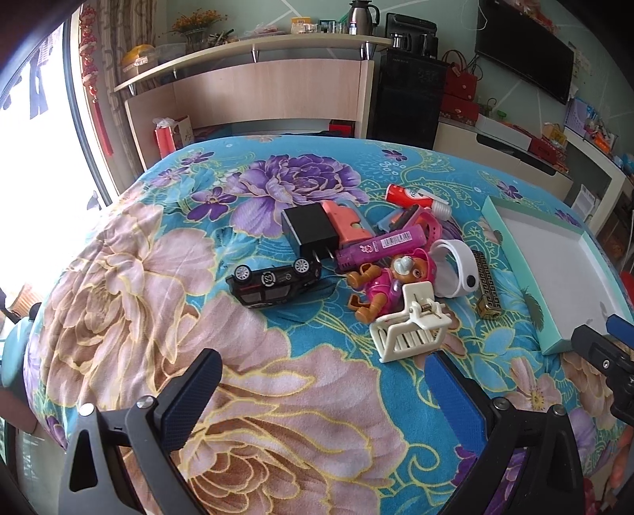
Nearer to camera: the point at 429,96, or the point at 253,301? Reply in plain English.
Of the point at 429,96 and the point at 253,301, the lower depth value goes to the point at 253,301.
Nearer to camera: the point at 278,371, or the point at 288,202? Reply in plain English.
Of the point at 278,371 and the point at 288,202, the lower depth value goes to the point at 278,371.
Nearer to camera: the point at 375,404, or the point at 409,113? Reply in plain English.
Of the point at 375,404 and the point at 409,113, the lower depth value goes to the point at 375,404.
How far away does the point at 298,314 sit from the point where this was shot? Reply in plain English.
The distance between the lens and the point at 298,314 is 184 millimetres.
